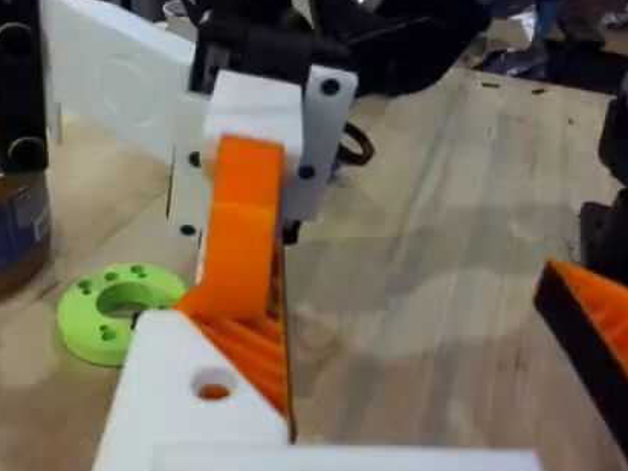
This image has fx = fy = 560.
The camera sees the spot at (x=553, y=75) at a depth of 1.659 metres.
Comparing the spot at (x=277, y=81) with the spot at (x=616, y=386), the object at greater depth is the spot at (x=277, y=81).
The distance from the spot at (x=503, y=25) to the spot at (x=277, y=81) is 1.530 metres.
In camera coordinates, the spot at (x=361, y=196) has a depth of 0.568 metres.
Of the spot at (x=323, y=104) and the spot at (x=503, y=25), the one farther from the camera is the spot at (x=503, y=25).
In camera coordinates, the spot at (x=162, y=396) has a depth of 0.124 metres.
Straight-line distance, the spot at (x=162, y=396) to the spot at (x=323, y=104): 0.139 metres.
